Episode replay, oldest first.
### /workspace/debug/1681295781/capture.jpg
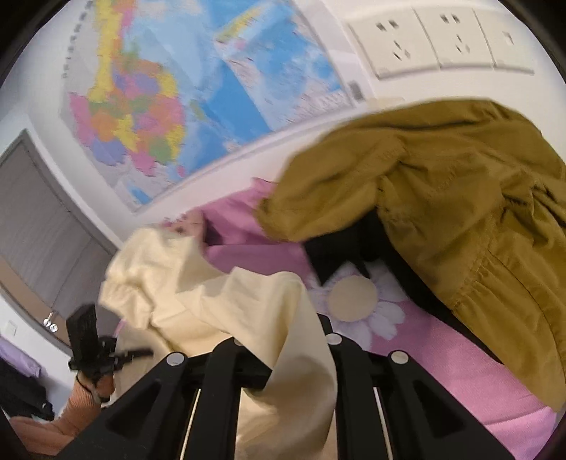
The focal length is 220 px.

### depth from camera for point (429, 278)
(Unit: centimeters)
15.8 cm

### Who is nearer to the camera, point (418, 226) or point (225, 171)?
Point (418, 226)

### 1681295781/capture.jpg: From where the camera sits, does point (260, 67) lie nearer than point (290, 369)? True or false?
False

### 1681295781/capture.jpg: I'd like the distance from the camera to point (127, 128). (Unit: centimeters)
39.1 cm

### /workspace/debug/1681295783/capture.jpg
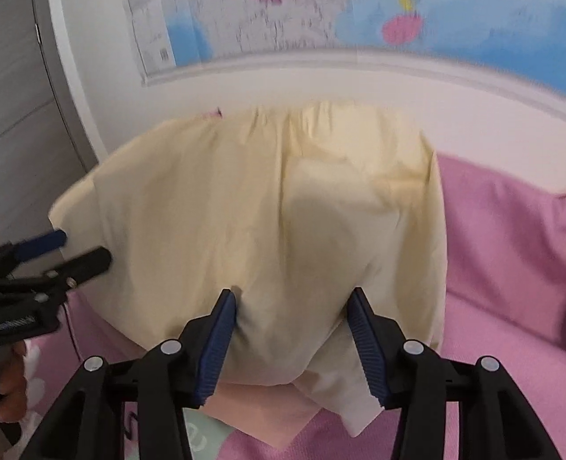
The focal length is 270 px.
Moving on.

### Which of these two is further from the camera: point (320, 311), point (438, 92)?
Point (438, 92)

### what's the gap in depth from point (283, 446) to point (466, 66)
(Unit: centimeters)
2.9 cm

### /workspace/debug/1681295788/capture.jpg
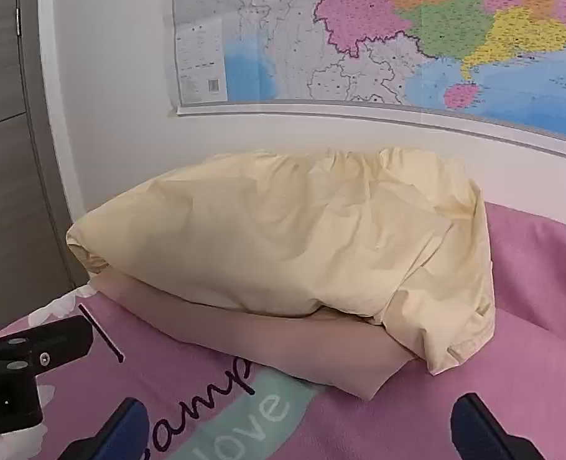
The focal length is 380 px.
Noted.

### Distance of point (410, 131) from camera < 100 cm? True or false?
True

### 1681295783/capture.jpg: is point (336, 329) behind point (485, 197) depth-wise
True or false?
False

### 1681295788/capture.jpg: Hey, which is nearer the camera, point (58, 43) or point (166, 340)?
Point (166, 340)

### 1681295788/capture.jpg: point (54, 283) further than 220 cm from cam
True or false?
False

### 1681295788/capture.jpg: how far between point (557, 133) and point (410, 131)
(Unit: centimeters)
16.4 cm

